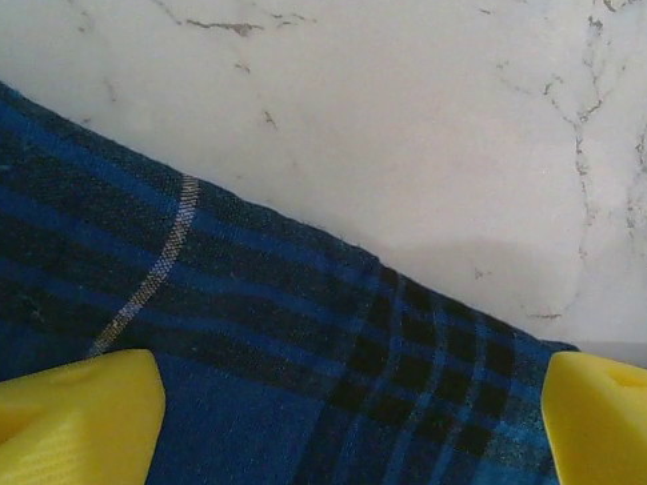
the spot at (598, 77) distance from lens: 14cm.
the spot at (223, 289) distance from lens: 9cm.
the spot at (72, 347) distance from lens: 8cm.
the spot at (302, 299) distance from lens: 9cm.
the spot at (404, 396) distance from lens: 10cm.
